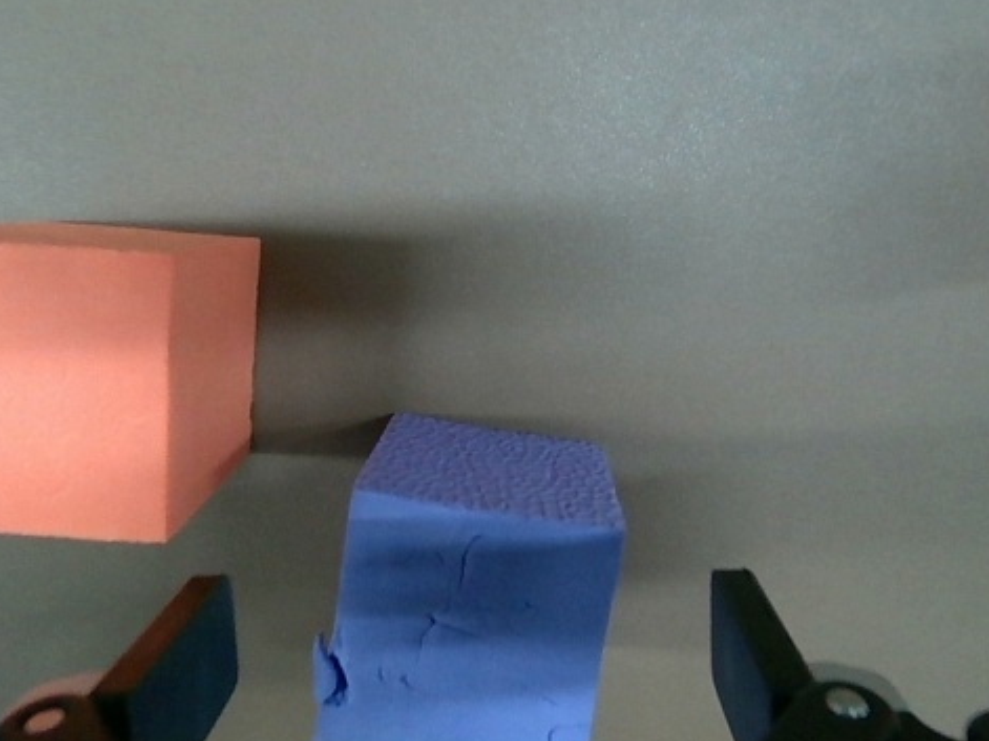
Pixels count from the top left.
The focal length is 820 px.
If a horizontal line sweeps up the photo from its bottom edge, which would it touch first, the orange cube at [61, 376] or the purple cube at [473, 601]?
The purple cube.
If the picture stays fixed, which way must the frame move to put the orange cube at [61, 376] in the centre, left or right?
Left.
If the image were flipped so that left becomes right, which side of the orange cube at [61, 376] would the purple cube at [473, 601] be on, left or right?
Left.
